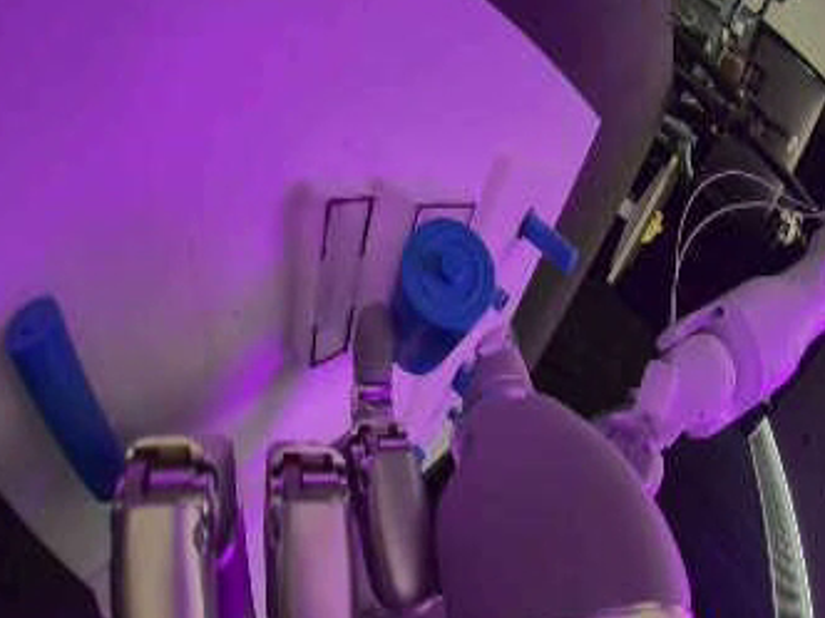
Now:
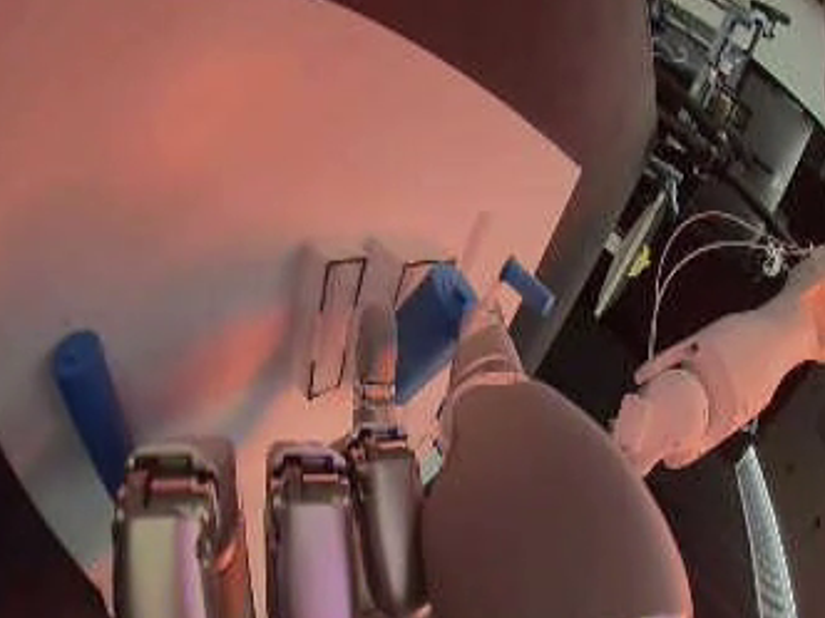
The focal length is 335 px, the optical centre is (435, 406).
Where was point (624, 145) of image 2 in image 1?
[644, 96]
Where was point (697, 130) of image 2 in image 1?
[713, 87]
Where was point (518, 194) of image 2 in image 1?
[538, 142]
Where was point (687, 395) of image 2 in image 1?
[712, 362]
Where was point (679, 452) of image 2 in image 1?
[703, 423]
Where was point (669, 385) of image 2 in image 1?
[694, 351]
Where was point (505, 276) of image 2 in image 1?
[524, 231]
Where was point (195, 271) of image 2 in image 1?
[170, 222]
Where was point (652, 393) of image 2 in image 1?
[677, 359]
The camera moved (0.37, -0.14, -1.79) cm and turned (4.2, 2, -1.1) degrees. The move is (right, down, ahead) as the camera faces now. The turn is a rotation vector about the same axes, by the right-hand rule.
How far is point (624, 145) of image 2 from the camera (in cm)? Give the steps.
In image 1: (644, 96)
Lens distortion: too large to triangulate
Depth ≈ 35.1 cm
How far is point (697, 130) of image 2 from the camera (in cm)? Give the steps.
In image 1: (713, 87)
Lens distortion: too large to triangulate
Depth ≈ 42.4 cm
